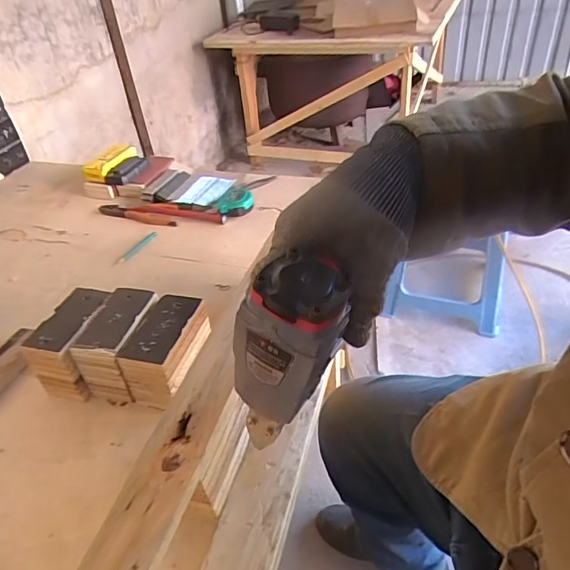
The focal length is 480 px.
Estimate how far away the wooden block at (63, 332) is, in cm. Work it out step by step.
Endpoints: (79, 287), (58, 396)
Physical size ≈ 14.5 cm
Size in the image = sqrt((79 - 58)^2 + (396 - 287)^2) = 111 px
Distance = focal length * physical size / size in the image = 480 * 14.5 / 111 = 62.7 cm
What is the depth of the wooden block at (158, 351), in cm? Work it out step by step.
Endpoints: (200, 298), (135, 401)
Physical size ≈ 15.5 cm
Size in the image = sqrt((200 - 135)^2 + (401 - 298)^2) = 122 px
Distance = focal length * physical size / size in the image = 480 * 15.5 / 122 = 61.0 cm
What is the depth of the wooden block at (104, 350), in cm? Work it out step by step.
Endpoints: (121, 287), (97, 396)
Physical size ≈ 14.4 cm
Size in the image = sqrt((121 - 97)^2 + (396 - 287)^2) = 112 px
Distance = focal length * physical size / size in the image = 480 * 14.4 / 112 = 61.7 cm
